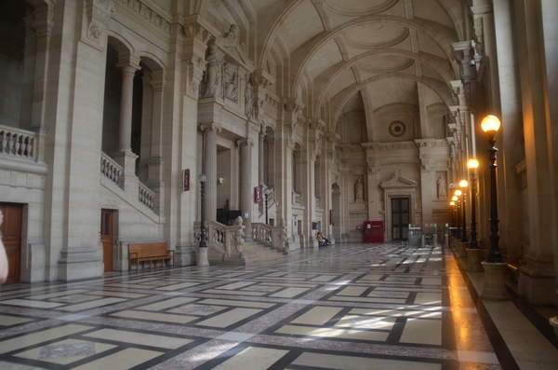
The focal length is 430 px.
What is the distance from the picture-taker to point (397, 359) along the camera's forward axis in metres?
4.47

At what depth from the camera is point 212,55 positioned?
1912 centimetres

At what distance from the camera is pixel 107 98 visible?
2036cm

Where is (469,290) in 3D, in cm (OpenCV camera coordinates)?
(405, 224, 912)

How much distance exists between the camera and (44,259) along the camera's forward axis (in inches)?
451

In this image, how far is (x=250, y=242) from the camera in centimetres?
2014

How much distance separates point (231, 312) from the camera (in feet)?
23.0

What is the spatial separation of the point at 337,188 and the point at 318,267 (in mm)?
28324

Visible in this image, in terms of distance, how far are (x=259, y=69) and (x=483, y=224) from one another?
14.0 metres

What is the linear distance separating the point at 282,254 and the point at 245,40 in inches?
476

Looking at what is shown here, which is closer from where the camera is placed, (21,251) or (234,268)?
(21,251)

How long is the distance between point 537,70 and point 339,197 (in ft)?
118

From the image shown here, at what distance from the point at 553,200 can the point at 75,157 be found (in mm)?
11511

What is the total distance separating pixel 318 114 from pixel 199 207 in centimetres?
1717

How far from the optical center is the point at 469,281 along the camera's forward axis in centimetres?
1021

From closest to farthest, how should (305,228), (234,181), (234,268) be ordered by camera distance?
1. (234,268)
2. (234,181)
3. (305,228)

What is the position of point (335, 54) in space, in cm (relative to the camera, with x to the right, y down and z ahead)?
(430, -996, 3272)

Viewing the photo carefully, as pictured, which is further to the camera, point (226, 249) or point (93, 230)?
point (226, 249)

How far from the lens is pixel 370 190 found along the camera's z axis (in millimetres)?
43469

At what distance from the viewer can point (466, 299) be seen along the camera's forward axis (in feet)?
26.3

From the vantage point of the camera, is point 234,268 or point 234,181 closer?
point 234,268

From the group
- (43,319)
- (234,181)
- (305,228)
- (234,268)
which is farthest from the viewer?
(305,228)

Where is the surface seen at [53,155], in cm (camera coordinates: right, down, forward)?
(-618, -82, 1172)
